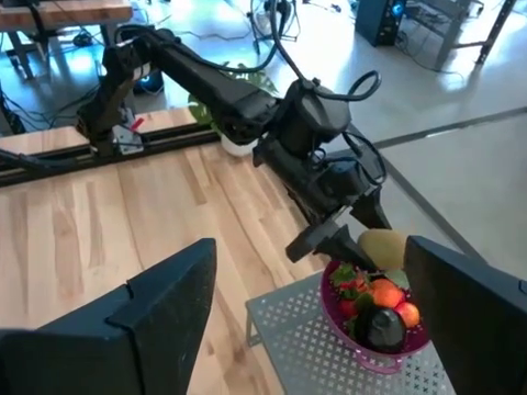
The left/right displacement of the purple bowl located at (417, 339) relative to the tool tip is 145 millimetres right.
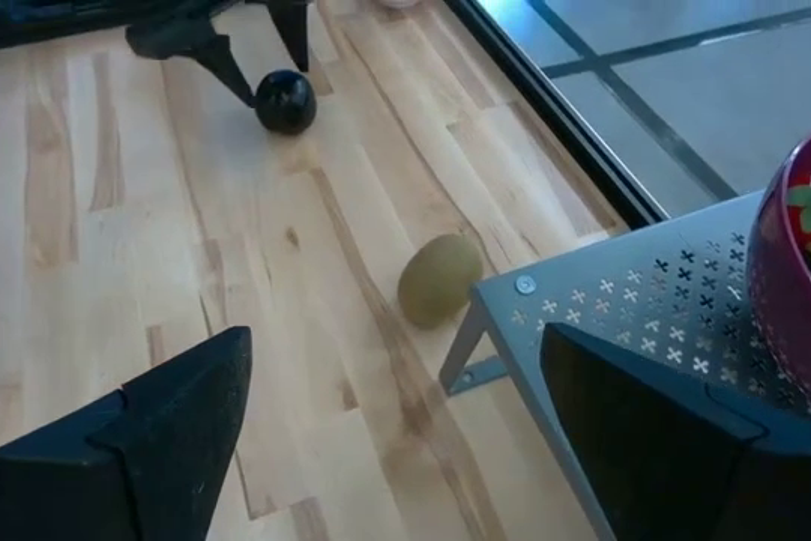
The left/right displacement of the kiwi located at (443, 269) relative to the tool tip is 46 millimetres right.
